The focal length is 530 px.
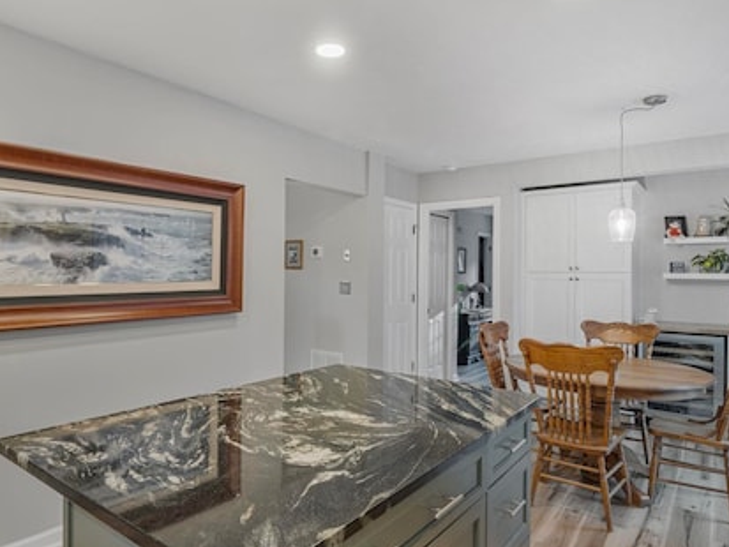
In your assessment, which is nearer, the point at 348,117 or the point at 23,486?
the point at 23,486

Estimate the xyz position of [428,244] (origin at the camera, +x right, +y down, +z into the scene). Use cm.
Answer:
(71, -31, 595)

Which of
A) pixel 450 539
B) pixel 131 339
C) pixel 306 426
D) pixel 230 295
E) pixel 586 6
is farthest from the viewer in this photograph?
pixel 230 295

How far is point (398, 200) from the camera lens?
18.2ft

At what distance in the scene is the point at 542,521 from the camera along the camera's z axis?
2875mm

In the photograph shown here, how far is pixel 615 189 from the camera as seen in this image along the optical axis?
4704 mm

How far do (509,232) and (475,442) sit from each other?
404 cm

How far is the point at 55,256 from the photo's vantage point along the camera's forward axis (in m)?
2.56

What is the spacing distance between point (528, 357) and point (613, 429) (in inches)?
29.5

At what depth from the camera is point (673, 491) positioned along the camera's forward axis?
10.9 feet

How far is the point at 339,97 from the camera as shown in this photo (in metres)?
3.42

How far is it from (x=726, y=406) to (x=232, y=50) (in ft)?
10.7

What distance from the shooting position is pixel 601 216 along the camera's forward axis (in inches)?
188

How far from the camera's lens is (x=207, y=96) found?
3.34 meters

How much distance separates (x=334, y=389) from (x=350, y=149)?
3.01 metres

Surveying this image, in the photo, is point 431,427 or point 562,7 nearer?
point 431,427

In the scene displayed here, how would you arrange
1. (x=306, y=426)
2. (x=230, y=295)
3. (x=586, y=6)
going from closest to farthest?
(x=306, y=426)
(x=586, y=6)
(x=230, y=295)

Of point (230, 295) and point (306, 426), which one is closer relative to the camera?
point (306, 426)

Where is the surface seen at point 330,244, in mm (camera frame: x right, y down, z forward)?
(-330, -273, 5145)

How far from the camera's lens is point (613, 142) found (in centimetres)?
448

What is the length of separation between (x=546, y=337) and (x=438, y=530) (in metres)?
4.00

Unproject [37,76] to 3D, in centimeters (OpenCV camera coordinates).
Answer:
(-157, -94, 254)

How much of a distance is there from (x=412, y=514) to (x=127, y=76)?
9.07 feet
